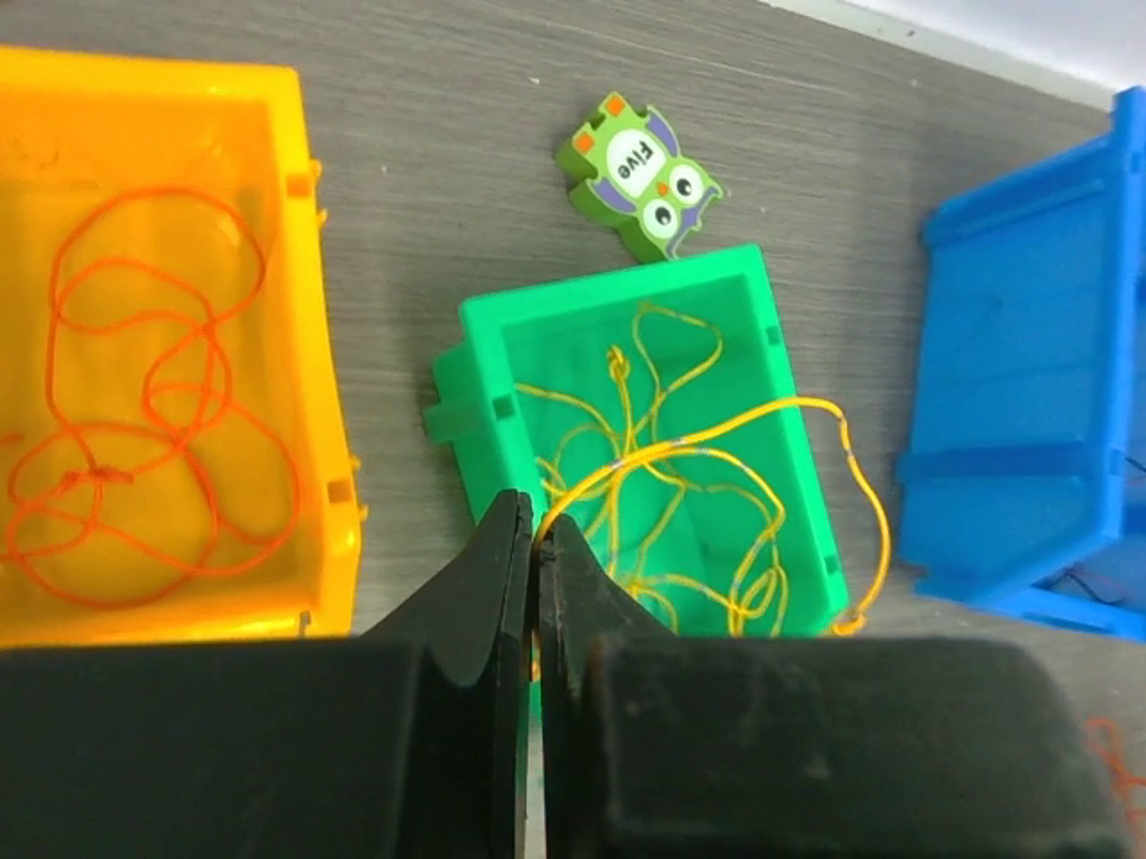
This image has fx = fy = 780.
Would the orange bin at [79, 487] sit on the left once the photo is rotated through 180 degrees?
no
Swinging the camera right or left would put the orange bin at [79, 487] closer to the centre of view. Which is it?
left
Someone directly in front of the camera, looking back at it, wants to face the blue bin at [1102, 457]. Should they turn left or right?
left
